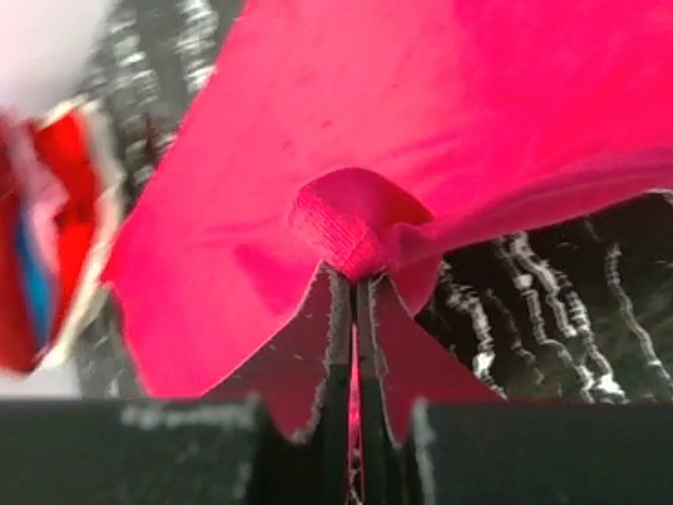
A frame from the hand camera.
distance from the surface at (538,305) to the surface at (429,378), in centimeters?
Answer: Approx. 31.1 cm
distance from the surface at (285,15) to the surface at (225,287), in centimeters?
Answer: Approx. 24.2 cm
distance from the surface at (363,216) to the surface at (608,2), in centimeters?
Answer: Approx. 26.6 cm
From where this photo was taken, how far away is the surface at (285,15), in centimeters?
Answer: Approx. 55.7 cm
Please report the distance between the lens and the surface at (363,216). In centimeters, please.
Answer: Approx. 13.4 cm
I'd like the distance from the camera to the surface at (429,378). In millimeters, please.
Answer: Approx. 88 mm
